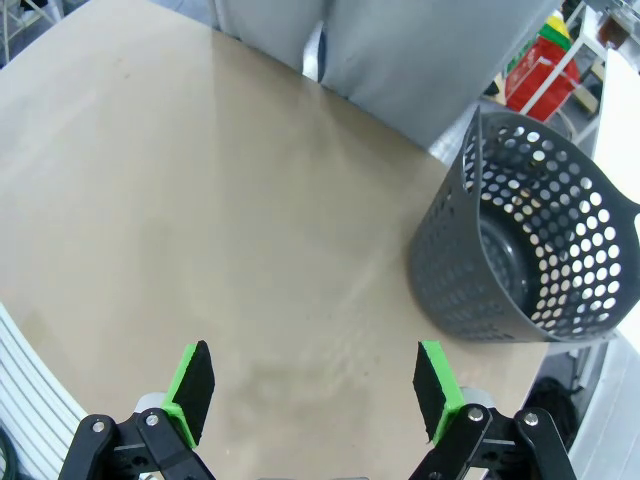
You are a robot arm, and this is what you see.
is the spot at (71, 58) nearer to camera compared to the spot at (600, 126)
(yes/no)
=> Yes
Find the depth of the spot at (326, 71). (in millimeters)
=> About 528mm
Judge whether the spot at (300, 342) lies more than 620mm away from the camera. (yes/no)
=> No
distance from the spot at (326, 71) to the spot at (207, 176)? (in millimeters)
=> About 251mm
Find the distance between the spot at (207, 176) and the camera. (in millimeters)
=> About 476mm
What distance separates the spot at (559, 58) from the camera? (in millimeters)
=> About 1515mm
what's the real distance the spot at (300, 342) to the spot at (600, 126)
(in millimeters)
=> About 899mm
